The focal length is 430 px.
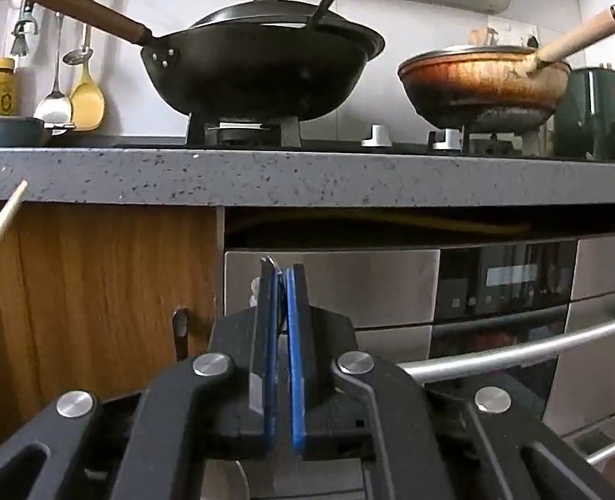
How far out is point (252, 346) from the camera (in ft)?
0.307

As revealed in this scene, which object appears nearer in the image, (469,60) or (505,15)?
(469,60)

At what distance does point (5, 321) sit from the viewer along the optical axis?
340 millimetres

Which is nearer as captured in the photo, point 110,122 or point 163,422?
point 163,422

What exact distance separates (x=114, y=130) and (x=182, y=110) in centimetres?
33.8

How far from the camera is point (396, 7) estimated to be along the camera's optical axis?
0.895m

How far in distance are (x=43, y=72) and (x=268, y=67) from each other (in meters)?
0.610

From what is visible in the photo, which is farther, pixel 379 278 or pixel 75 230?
pixel 379 278

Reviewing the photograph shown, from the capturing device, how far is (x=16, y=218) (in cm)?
32.4

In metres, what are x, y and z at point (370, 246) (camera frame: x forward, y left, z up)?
(0.395, -0.058, 0.003)

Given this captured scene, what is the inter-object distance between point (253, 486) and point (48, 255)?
314 millimetres

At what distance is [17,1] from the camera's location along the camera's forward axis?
2.327ft

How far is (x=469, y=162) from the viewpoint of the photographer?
14.07 inches

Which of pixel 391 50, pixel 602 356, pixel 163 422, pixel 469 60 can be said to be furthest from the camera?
pixel 391 50

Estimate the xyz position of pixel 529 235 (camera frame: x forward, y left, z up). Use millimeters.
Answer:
(440, -248, 8)

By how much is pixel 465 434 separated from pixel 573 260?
18.14 inches

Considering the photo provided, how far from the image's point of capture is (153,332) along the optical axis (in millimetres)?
368

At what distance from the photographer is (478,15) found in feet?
3.054

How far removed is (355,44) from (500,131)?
0.294m

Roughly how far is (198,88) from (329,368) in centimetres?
52.2

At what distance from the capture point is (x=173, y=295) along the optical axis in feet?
1.193

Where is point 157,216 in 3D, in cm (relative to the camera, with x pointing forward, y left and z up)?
(34.7, 12.5, 2.6)

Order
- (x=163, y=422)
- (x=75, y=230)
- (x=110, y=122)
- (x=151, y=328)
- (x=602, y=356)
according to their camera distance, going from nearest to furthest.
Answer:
(x=163, y=422), (x=75, y=230), (x=151, y=328), (x=602, y=356), (x=110, y=122)
